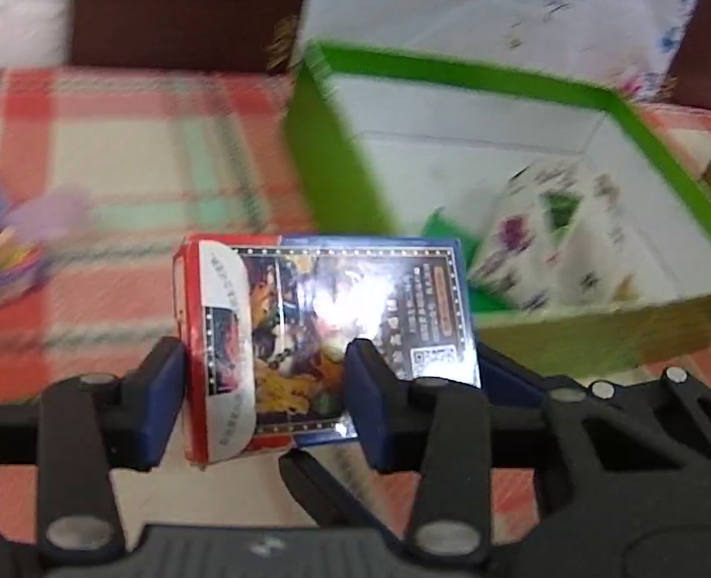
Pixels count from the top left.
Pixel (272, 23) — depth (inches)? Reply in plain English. It's roughly 16.9 inches from the lens.
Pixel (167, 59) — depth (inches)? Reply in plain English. The camera is 16.5 inches from pixel (167, 59).
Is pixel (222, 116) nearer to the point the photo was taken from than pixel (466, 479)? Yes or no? no
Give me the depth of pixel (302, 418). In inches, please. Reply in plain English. It's about 5.9 inches away.
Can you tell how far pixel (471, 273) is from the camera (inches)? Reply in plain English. The depth is 12.5 inches.
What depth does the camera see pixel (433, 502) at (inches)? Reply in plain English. I'd say 2.8 inches.
